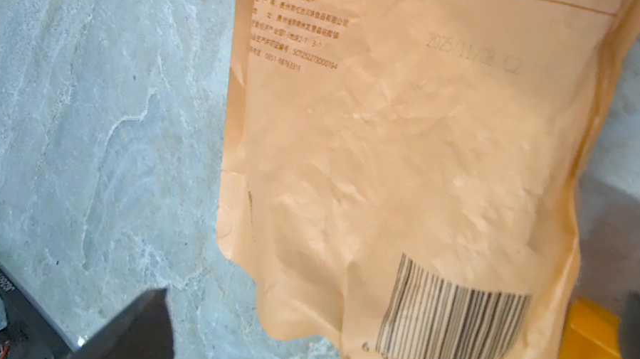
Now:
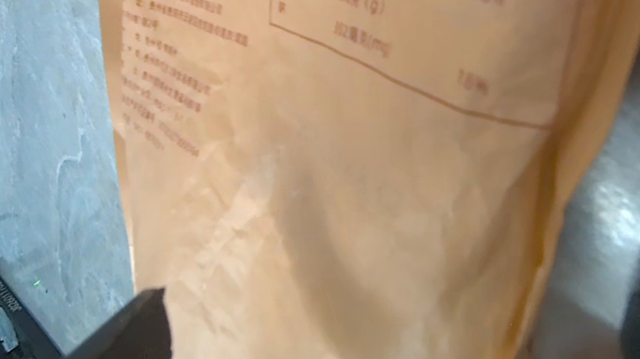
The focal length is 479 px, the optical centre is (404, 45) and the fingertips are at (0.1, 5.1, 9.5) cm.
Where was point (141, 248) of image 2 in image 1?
[267, 150]
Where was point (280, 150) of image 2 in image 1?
[411, 58]
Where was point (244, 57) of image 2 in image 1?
out of view
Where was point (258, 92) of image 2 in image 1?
[393, 20]
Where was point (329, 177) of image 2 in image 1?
[458, 64]
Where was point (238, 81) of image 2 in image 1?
[375, 14]
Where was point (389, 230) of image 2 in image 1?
[511, 85]
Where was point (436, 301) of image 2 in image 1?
[543, 122]
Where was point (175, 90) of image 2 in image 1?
[313, 25]
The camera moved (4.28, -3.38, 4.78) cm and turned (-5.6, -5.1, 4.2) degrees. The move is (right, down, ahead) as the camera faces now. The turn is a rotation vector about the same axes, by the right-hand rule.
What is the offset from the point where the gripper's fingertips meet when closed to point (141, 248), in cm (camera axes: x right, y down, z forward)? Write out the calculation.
In image 1: (267, 150)
Lens distortion: small
With the camera's turn undone = (267, 150) rotated by (5.6, 5.1, -4.2) degrees = (320, 108)
Parallax in x = 320 - 141 = 179 px
Pixels from centre = 320 - 404 = -84 px
Depth = (focal length * move right - pixels from centre * move ahead) / parallax = (479 * 4.28 - (-84) * 4.78) / 179 = (2050.12 - (-401.52)) / 179 = 2451.64 / 179 = 13.7 cm
Right of the camera ≈ -7.5 cm
Down from the camera ≈ 5.4 cm
Offset = (right, down, depth) - fingertips = (-7.5, 5.4, 13.7) - (0.1, 5.1, 9.5) = (-7.6, 0.3, 4.2) cm
Between the fingers? no
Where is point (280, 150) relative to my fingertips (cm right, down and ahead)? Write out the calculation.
In image 1: (411, 58)
Lens distortion: small
With the camera's turn undone = (411, 58) rotated by (5.6, 5.1, -4.2) degrees = (453, 9)
Parallax in x = 453 - 280 = 173 px
Pixels from centre = 453 - 404 = 49 px
Depth = (focal length * move right - pixels from centre * move ahead) / parallax = (479 * 4.28 - 49 * 4.78) / 173 = (2050.12 - 234.22) / 173 = 1815.9 / 173 = 10.5 cm
Right of the camera = (x - centre x) * depth / focal length = (280 - 404) * 10.5 / 479 = -2.7 cm
Down from the camera = (y - centre y) * depth / focal length = (150 - 45) * 10.5 / 479 = 2.3 cm
Offset = (right, down, depth) - fingertips = (-2.7, 2.3, 10.5) - (0.1, 5.1, 9.5) = (-2.8, -2.8, 1.0) cm
Between the fingers? no
